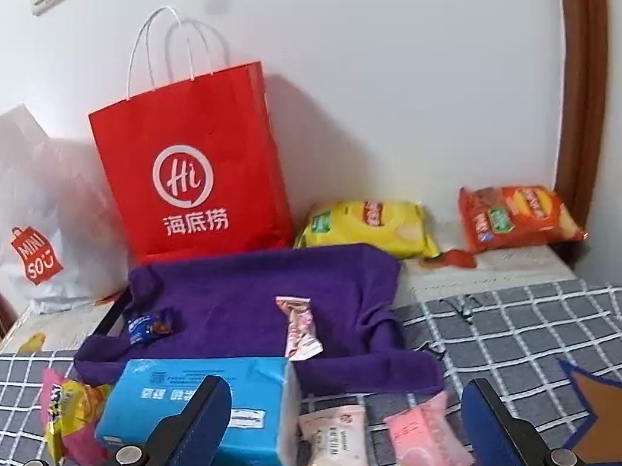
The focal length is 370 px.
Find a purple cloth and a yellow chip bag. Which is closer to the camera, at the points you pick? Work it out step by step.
Purple cloth: pixel (218, 303), depth ≈ 43.3 cm
Yellow chip bag: pixel (393, 226), depth ≈ 48.9 cm
Depths: 43.3 < 48.9
Answer: purple cloth
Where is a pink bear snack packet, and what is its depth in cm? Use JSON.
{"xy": [429, 453], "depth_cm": 23.5}
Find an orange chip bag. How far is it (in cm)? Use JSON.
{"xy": [499, 218], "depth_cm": 48.7}
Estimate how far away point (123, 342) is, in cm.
36.8
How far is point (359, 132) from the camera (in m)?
0.492
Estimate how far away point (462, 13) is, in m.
0.386
